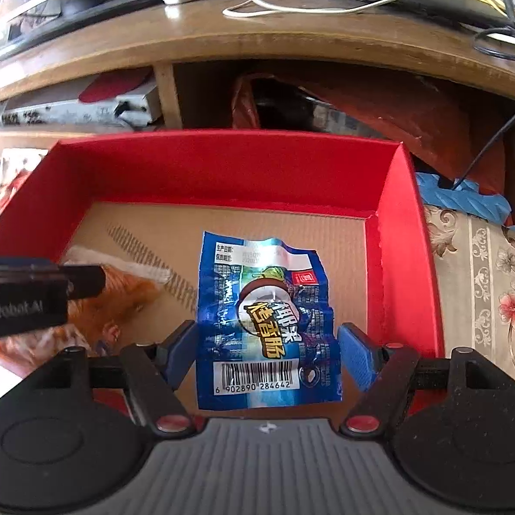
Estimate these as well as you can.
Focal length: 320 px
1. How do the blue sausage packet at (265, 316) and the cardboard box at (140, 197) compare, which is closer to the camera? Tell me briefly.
The blue sausage packet, it seems.
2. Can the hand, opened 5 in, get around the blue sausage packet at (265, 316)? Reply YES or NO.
YES.
